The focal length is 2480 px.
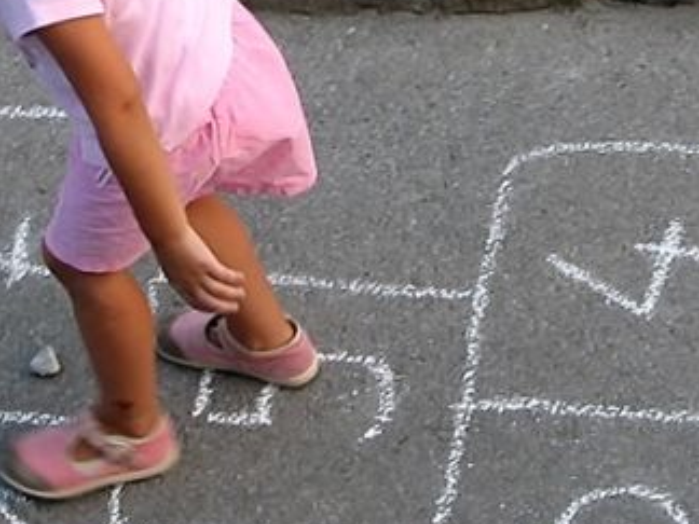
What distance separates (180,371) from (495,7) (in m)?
0.81

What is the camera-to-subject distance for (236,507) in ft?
10.3

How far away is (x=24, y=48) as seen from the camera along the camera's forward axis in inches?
102

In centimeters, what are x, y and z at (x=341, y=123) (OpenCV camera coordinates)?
(-1, -20, 360)

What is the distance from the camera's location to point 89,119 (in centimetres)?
258

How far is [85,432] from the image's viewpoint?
3.14m

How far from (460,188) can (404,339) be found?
0.93 ft

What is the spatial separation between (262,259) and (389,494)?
1.50 feet

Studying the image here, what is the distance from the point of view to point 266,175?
117 inches

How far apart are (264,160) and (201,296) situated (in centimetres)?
30

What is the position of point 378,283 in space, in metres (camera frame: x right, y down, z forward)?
(0.04, 0.03, 3.38)

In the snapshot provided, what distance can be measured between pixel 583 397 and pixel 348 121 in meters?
0.62

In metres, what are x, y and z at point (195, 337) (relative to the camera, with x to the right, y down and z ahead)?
(-0.20, 0.10, 3.29)

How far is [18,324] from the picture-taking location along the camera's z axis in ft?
11.1

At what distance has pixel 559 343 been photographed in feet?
10.7

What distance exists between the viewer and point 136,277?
341 cm

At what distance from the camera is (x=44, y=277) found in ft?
11.2

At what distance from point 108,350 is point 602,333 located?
26.5 inches
